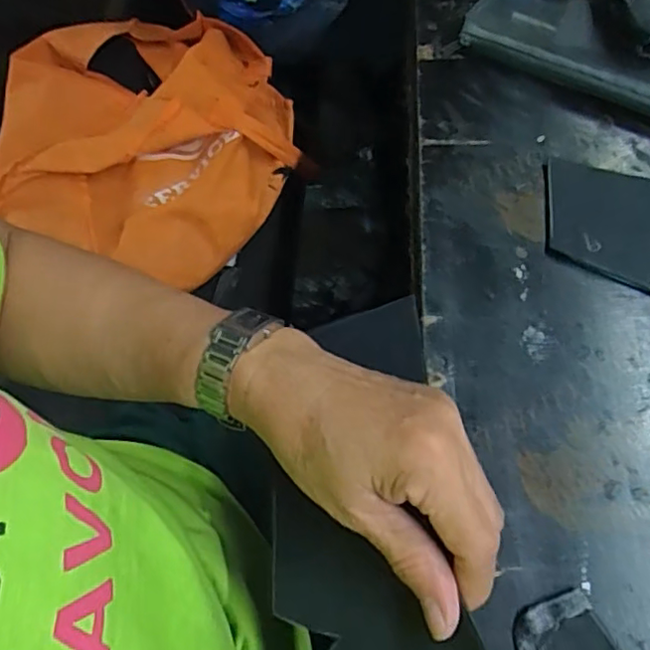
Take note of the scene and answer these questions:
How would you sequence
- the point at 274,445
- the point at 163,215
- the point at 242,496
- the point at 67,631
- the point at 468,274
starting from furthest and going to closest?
the point at 163,215 > the point at 242,496 > the point at 468,274 > the point at 274,445 > the point at 67,631

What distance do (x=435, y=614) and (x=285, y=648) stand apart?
14.3cm

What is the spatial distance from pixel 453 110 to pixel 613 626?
0.320 metres

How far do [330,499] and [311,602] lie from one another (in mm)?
56

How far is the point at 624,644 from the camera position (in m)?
0.279

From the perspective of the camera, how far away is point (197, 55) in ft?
2.028

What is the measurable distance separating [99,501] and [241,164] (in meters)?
0.446

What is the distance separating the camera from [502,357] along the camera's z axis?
13.15 inches

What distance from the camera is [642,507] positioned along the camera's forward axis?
298 mm

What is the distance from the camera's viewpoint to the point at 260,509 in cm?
43.2

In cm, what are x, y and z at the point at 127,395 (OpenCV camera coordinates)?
(-10.4, 3.6, 32.6)

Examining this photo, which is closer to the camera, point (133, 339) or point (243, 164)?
point (133, 339)

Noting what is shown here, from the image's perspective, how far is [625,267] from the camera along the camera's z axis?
0.347 m

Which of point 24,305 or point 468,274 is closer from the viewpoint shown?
point 24,305

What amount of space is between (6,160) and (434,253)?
0.469 metres

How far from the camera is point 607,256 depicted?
0.349 metres

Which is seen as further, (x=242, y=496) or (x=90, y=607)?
(x=242, y=496)

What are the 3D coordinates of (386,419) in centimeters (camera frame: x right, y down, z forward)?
(2.6, 3.9, 24.8)

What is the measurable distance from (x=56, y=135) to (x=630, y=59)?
53.9 centimetres

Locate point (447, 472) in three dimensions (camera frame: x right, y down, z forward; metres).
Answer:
(0.048, 0.057, 0.235)

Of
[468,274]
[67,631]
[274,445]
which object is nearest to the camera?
[67,631]

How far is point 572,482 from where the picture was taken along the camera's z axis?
0.305 metres

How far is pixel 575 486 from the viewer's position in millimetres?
305
